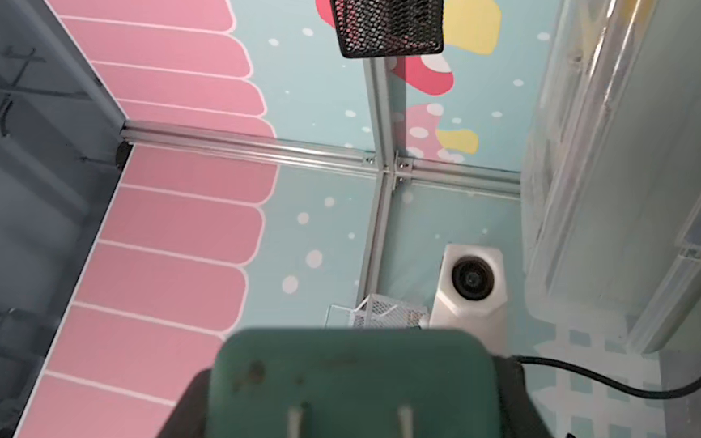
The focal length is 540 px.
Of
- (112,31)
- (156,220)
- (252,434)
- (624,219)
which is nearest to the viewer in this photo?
(252,434)

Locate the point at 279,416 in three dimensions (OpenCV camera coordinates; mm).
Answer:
(-10, 25, 84)

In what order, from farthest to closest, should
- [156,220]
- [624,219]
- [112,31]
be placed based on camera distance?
[156,220] → [112,31] → [624,219]

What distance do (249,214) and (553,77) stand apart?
65.0cm

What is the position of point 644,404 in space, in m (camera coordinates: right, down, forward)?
(0.420, 0.236, 0.845)

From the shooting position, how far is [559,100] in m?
0.476

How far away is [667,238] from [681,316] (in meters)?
0.077

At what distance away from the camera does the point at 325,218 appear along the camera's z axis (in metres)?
0.997

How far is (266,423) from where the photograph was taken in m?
0.084

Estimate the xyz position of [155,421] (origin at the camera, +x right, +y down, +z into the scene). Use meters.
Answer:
(-0.305, 0.282, 0.918)

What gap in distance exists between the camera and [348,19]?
396 mm

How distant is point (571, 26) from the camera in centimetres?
43.3

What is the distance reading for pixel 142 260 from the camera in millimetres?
1013

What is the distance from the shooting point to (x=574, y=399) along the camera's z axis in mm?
859

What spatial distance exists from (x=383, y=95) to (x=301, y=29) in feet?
0.481

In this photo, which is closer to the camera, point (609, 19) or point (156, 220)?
point (609, 19)

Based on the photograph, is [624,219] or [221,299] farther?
[221,299]

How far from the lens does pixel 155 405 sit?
3.036 feet

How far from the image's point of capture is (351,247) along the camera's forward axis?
972 millimetres

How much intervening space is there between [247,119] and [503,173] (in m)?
0.468

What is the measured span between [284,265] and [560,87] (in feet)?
2.021

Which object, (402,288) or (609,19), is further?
(402,288)
